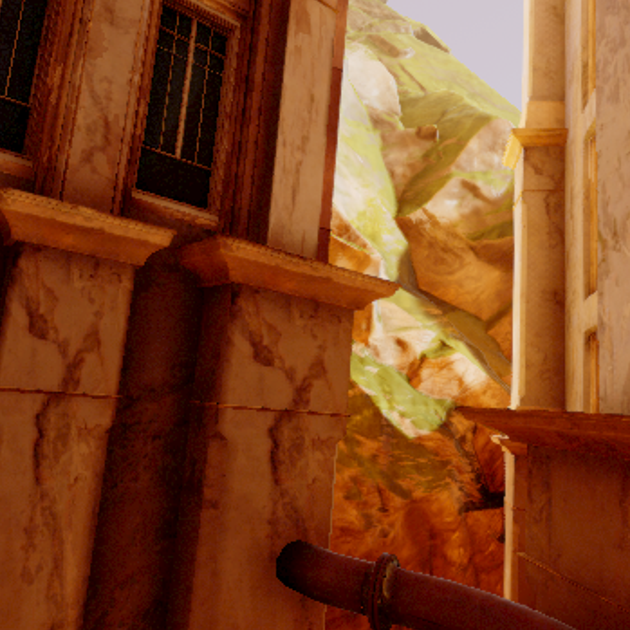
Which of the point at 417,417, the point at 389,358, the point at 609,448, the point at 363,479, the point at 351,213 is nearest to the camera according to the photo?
the point at 609,448

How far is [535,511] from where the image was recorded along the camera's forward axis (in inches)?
239

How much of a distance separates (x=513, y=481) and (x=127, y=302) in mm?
9377

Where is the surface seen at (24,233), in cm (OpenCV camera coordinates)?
(-275, -77, 531)

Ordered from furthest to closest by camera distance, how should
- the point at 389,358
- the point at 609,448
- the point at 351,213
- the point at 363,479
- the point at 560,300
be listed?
1. the point at 351,213
2. the point at 389,358
3. the point at 363,479
4. the point at 560,300
5. the point at 609,448

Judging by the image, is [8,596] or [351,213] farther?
[351,213]

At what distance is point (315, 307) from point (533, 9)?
36.2 feet

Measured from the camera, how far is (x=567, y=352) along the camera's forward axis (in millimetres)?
12181

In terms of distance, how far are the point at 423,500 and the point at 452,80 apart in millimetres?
28511

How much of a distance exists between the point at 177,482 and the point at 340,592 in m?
2.12

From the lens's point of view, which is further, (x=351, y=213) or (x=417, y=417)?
(x=351, y=213)

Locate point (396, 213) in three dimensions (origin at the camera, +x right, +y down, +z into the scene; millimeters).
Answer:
(2952, -3759, 21277)

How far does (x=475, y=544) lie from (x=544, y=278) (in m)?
6.73

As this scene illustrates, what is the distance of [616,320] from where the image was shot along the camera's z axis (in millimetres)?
5351

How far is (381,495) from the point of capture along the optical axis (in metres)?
13.4

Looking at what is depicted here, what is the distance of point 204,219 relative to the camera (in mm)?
7108

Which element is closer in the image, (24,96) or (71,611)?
(71,611)

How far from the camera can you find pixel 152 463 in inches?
253

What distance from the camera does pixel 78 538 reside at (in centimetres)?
552

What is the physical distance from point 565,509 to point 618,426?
168cm

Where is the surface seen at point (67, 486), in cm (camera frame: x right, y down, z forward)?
(-237, 163, 548)

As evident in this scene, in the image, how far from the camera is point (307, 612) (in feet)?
22.7

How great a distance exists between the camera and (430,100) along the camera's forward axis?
2917 centimetres
